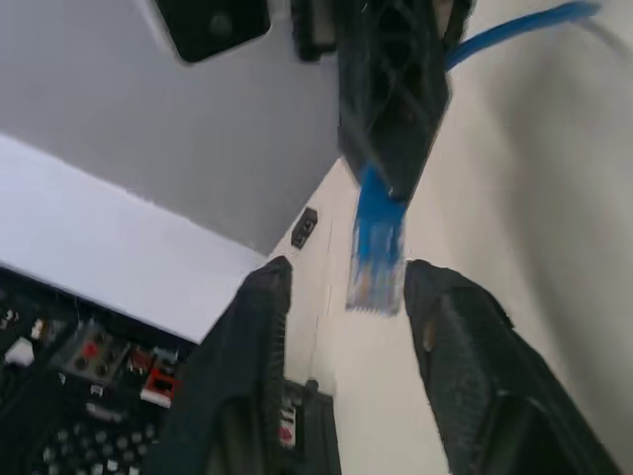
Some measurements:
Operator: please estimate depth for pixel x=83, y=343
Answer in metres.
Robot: 0.223m
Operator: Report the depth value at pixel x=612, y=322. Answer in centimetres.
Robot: 13.4cm
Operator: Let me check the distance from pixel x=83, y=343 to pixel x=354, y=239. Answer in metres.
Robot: 0.204m
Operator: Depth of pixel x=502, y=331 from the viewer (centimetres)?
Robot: 6.9cm
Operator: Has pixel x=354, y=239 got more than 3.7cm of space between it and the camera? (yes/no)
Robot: Yes
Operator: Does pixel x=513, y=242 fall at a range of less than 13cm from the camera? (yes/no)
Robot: No
